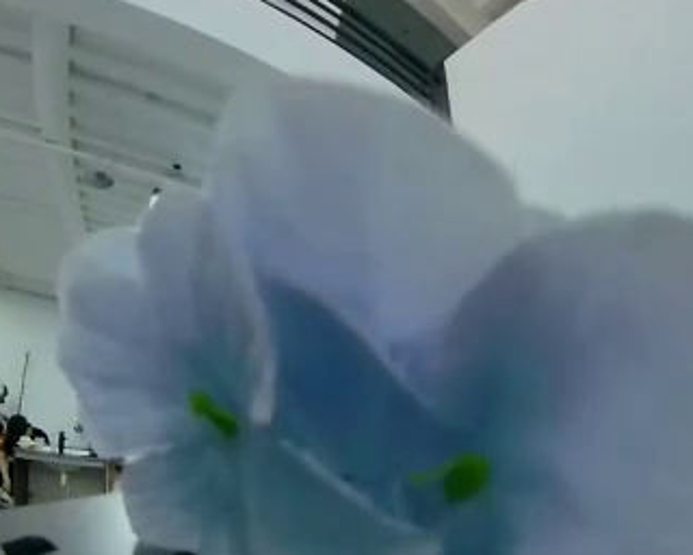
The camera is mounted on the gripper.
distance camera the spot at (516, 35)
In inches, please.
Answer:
Looks like 71.2in.
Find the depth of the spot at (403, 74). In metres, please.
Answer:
Approximately 2.360m.
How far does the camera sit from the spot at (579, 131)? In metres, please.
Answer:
Estimated at 1.314m.
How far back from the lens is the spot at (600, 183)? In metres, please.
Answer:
Its depth is about 1.182m.
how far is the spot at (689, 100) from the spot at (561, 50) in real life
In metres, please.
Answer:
That's roughly 0.876m.
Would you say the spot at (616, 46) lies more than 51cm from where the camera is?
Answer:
yes
